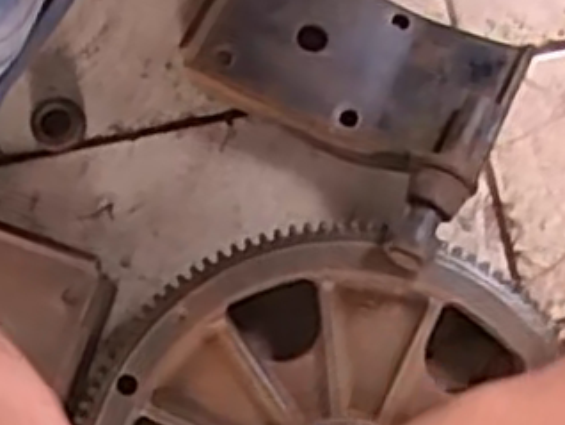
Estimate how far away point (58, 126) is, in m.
0.72
